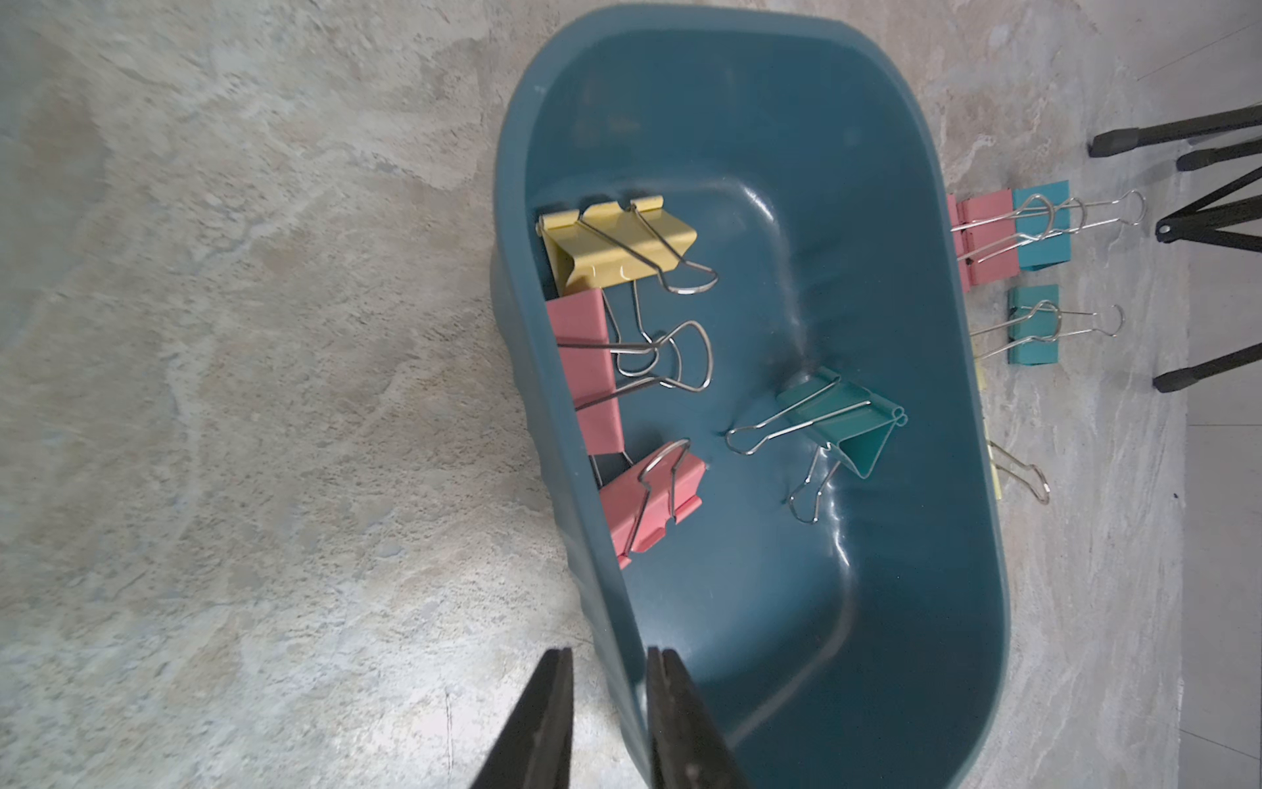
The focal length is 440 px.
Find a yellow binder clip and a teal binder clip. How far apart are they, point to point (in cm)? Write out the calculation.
Yellow binder clip: at (611, 244), depth ≈ 15.9 cm
Teal binder clip: at (843, 415), depth ≈ 19.2 cm
Offset across the image ≈ 11.6 cm
Depth offset = 19.2 - 15.9 = 3.3 cm
Straight-line distance = sqrt(offset across the image^2 + depth offset^2) = sqrt(11.6^2 + 3.3^2) = 12.1 cm
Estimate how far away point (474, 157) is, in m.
0.146
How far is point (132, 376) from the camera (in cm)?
10.9
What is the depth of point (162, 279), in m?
0.113
